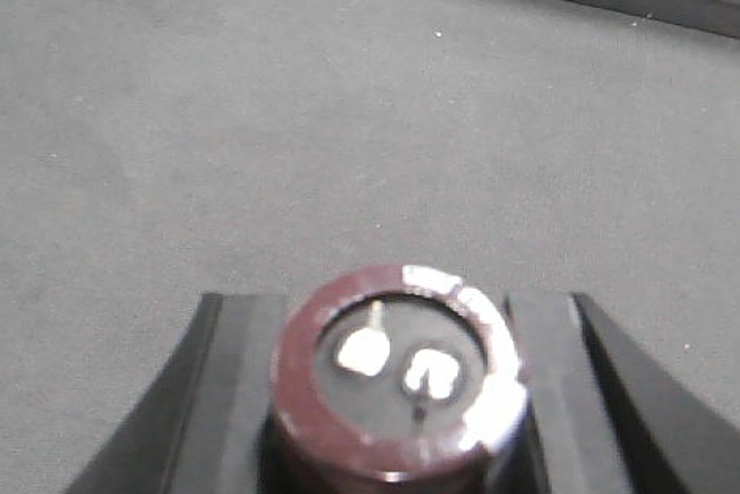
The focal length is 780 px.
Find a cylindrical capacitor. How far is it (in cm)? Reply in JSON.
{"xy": [399, 393], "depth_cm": 8.9}
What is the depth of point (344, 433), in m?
0.084
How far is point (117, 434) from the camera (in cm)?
8.8
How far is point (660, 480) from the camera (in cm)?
7.6
